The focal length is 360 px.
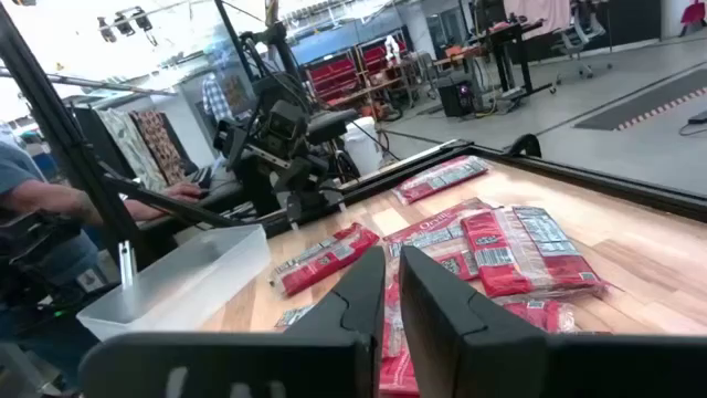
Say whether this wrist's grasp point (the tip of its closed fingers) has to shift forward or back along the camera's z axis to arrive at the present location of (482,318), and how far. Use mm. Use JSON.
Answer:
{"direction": "back", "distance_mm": 45}

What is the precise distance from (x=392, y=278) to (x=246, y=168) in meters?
0.72

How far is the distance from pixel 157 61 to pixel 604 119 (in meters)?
4.31

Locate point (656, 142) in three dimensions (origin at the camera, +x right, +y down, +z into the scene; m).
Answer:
(2.093, -0.410, 2.443)

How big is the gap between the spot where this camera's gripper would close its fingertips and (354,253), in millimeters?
403

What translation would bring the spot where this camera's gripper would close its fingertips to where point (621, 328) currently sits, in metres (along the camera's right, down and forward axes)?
(0.191, 0.079, 0.158)

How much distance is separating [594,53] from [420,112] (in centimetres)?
252.7

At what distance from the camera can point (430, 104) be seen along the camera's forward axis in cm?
519.5

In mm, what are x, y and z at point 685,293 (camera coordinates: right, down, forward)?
(260, 73, 278)

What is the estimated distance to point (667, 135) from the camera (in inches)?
97.14

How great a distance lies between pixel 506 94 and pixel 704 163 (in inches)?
100.76

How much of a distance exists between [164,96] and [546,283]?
433.5 centimetres

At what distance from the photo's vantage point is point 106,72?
351.4 centimetres

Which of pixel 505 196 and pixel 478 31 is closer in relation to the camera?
pixel 505 196

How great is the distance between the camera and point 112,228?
67.9 cm

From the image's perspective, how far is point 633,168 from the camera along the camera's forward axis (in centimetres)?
222.4

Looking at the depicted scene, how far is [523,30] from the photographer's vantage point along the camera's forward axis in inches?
164.73

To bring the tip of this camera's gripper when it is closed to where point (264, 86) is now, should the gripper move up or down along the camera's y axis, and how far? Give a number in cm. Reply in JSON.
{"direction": "up", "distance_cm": 21.6}

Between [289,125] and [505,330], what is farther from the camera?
[289,125]

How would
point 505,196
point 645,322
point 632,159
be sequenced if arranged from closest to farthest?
1. point 645,322
2. point 505,196
3. point 632,159

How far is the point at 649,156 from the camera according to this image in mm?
2301

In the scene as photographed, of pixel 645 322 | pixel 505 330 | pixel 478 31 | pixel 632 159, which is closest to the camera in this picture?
pixel 505 330

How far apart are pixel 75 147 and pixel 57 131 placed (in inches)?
1.41

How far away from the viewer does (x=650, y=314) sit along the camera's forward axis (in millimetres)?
271

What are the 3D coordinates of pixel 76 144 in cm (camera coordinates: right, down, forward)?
(-49.8, -10.1, 62.8)

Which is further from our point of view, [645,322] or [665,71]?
[665,71]

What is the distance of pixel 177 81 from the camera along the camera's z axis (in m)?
3.79
